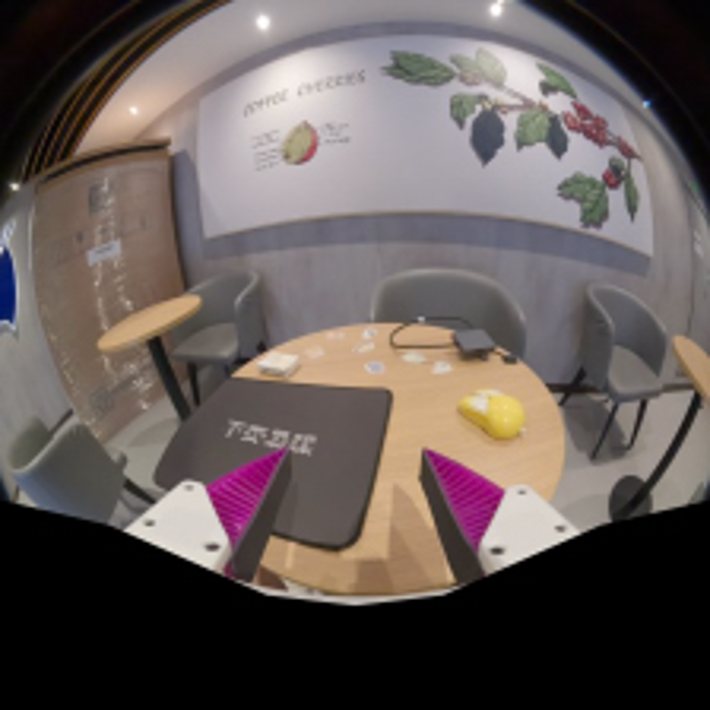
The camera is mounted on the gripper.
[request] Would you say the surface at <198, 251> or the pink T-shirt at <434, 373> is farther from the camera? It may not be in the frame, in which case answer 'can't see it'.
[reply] can't see it
[request] In this picture, how far from the camera is the round wooden table at <407, 470>? It may not be in the frame, in which case answer 'can't see it'.
[reply] 0.29 m
[request] Compute the depth of the yellow mouse in camera coordinates. It may not be in the frame, in which case answer 'can't see it'.
[reply] 0.31 m
